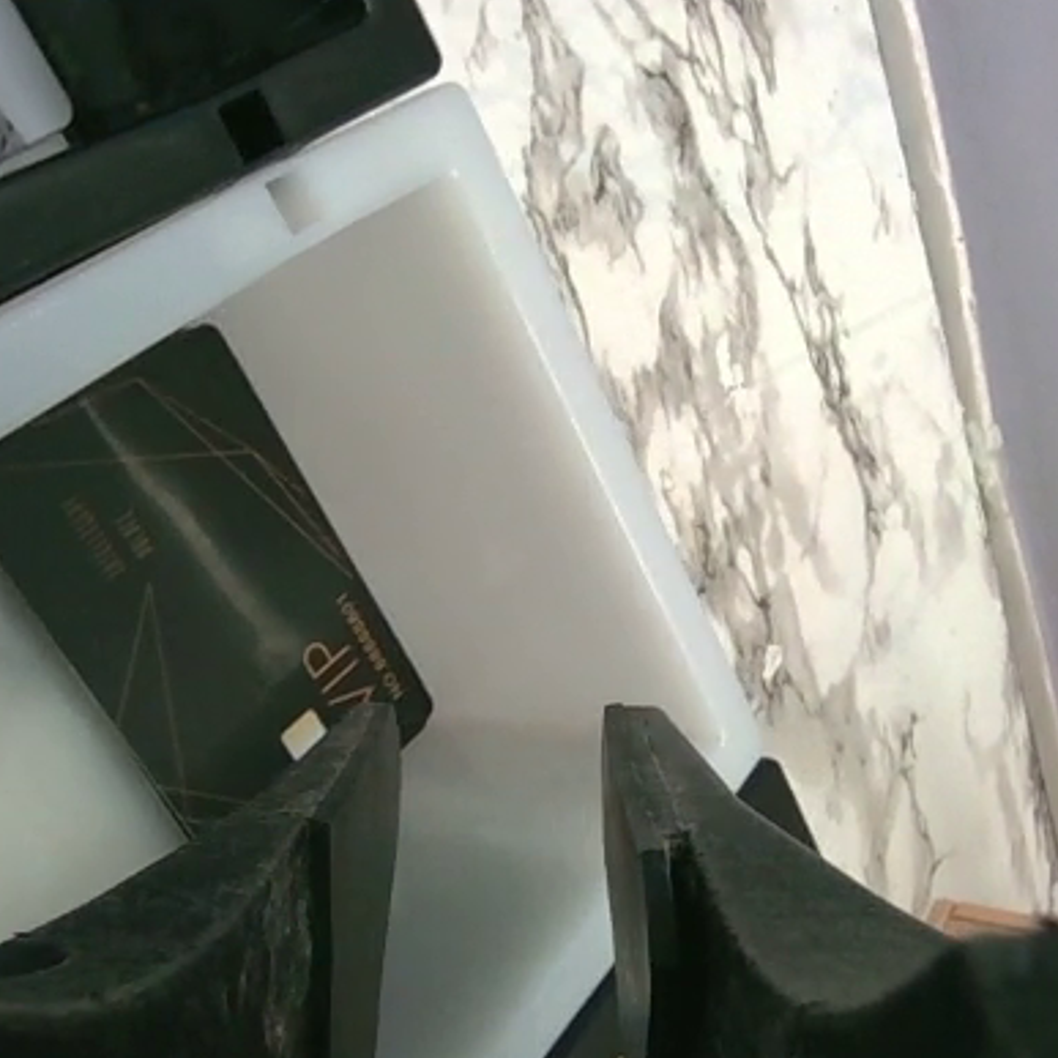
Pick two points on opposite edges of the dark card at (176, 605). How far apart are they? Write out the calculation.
Physical size ≈ 5.3 cm
Opposite edges: (72, 666), (323, 520)
Size in the image = sqrt((323 - 72)^2 + (666 - 520)^2) = 290 px
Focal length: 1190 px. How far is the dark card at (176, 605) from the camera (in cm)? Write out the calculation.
Distance from the camera = focal length * physical size / size in the image = 1190 * 5.3 / 290 = 21.7 cm
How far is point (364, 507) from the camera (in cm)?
21.7
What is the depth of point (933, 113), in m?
0.424
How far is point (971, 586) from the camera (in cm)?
43.0
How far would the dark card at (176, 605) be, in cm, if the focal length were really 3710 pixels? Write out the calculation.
Distance from the camera = focal length * physical size / size in the image = 3710 * 5.3 / 290 = 67.8 cm
